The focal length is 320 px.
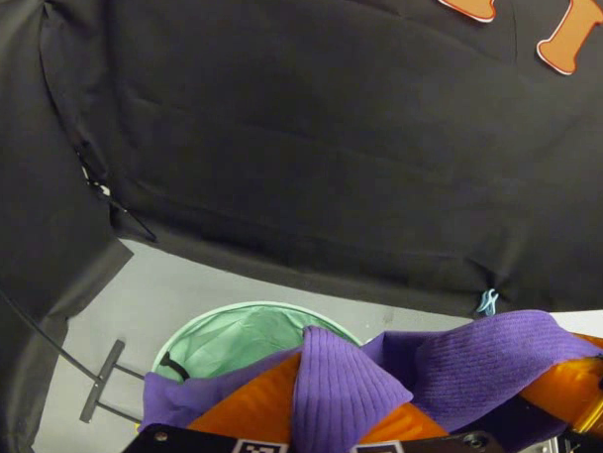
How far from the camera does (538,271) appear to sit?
772 mm

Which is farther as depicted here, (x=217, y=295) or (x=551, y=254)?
(x=217, y=295)

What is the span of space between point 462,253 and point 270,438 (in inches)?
34.61

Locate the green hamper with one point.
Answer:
[234, 336]

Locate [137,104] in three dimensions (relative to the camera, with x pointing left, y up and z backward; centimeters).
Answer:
(36.8, 30.1, -58.5)

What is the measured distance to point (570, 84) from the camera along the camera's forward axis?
0.40 metres

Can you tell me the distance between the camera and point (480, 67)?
0.43 meters

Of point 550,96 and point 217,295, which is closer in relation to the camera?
point 550,96

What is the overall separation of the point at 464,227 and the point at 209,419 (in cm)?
79.7

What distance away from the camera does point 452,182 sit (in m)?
0.64

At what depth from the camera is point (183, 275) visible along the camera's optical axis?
1051mm

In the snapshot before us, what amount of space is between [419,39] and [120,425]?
1.43 meters

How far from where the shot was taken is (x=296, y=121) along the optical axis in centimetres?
58.7

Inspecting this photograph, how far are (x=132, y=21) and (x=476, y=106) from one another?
685mm

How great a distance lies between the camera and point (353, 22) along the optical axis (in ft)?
1.36

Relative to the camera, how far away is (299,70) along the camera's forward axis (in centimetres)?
50.0

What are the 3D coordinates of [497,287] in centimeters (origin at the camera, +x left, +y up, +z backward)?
(-63.4, -23.1, -87.3)

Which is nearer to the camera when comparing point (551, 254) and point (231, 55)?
point (231, 55)
